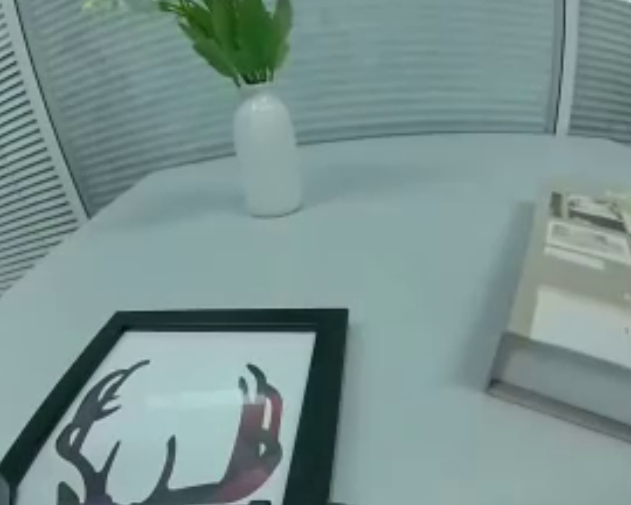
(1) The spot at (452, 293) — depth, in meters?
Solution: 0.211 m
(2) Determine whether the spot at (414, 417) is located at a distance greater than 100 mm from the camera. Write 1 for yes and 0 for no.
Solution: 1
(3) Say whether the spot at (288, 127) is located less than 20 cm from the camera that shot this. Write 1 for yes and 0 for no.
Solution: 0
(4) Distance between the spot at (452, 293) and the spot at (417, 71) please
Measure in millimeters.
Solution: 597 mm
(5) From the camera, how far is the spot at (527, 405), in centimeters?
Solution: 13.2 cm
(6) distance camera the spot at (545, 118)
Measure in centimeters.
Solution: 70.0 cm
